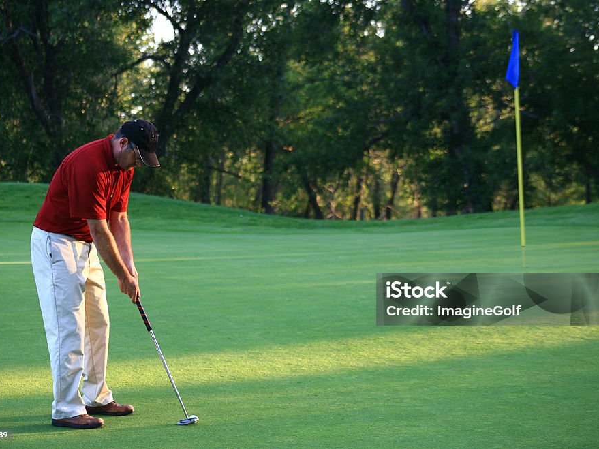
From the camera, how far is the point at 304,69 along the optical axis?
39250 mm

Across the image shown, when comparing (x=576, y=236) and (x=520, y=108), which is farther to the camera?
(x=520, y=108)

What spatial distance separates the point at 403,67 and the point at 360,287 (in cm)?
2570

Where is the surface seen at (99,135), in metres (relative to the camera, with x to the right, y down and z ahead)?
(-8.20, -3.63, 31.97)

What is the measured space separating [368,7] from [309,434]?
104ft

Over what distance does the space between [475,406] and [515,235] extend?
1133 centimetres

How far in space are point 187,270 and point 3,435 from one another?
6757mm

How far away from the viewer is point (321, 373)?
5.14 metres

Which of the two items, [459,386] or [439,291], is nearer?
[459,386]

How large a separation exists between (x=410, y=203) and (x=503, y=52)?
94.2 feet

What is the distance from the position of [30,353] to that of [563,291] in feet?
16.5

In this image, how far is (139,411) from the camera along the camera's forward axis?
4.42m

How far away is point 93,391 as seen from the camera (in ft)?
14.7

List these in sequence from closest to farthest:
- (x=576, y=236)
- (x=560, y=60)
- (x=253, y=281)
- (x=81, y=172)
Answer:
1. (x=81, y=172)
2. (x=253, y=281)
3. (x=576, y=236)
4. (x=560, y=60)

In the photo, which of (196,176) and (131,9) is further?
(196,176)

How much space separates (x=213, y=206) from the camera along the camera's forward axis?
24985 millimetres

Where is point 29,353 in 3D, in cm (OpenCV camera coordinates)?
(-203, 97, 587)

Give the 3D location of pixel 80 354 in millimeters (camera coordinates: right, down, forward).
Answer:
(-1221, 724, 4346)

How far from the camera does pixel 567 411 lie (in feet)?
13.6

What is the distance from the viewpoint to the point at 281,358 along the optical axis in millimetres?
5556

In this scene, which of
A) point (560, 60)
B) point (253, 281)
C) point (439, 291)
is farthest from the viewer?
point (560, 60)

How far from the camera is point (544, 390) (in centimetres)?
460

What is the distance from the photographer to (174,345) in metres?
6.05
